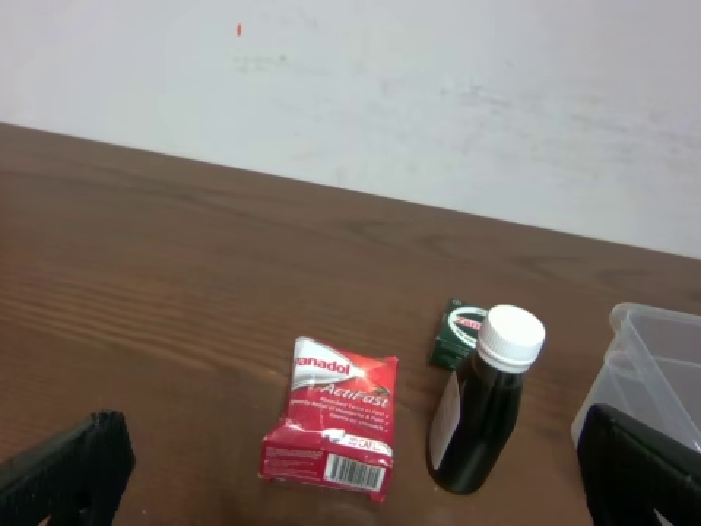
Operator: Which way, right or left, must a person slide the dark bottle in this image to put it in line with the gripper?
Robot: left
Operator: Which horizontal way, in image terms, does the green Zam-Buk box at column 454, row 342 need to be moved to align with the gripper?
Robot: left
Operator: Would a robot that picked up the dark bottle and carried it to the green Zam-Buk box at column 454, row 342 need to move it farther from the camera or closer to the camera?
Robot: farther
